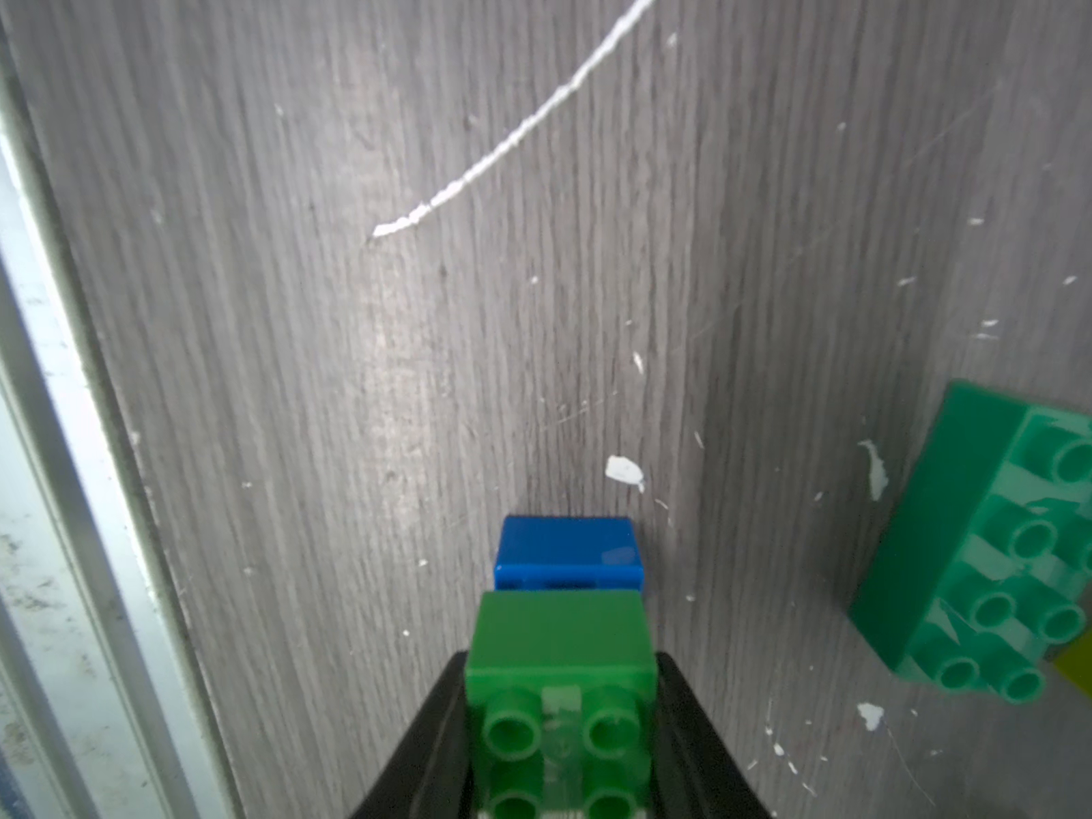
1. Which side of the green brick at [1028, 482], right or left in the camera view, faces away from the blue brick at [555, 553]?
Right
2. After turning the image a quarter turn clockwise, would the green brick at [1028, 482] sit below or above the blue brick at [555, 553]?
Below
